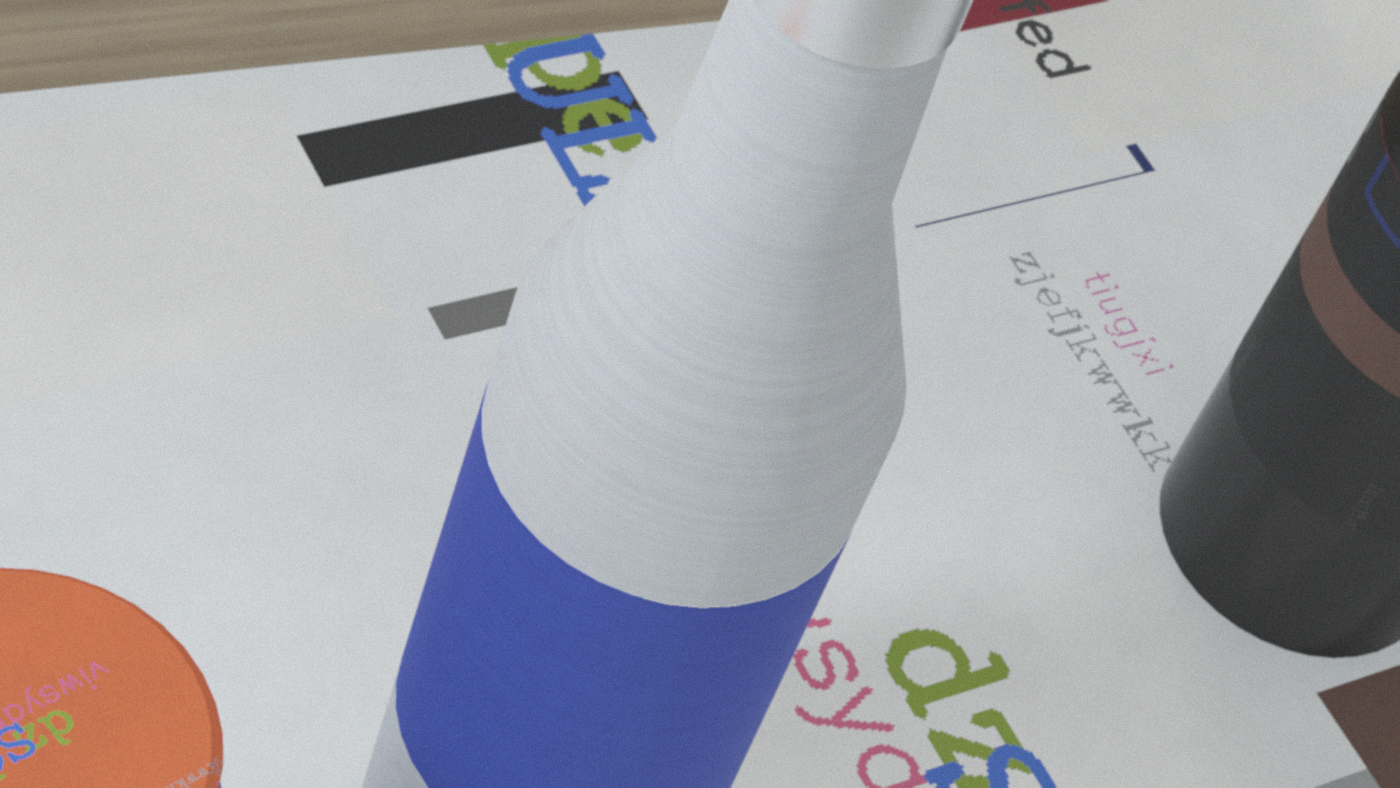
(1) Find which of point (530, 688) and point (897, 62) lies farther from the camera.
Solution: Point (530, 688).
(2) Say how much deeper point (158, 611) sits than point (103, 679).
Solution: The gap is 131 mm.
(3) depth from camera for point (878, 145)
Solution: About 431 mm.
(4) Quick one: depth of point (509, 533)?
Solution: Its depth is about 488 mm.
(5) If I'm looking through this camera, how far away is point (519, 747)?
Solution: About 517 mm.
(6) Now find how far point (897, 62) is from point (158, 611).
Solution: ~233 mm
